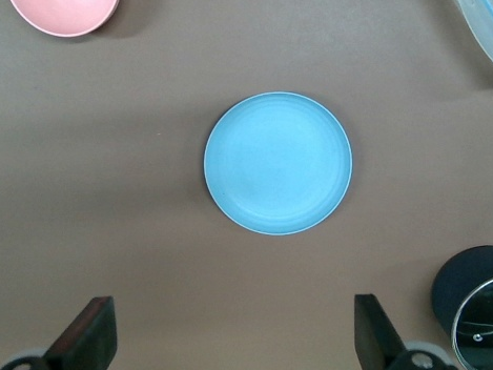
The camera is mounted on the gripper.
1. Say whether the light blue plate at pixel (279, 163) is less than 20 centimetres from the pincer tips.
Nope
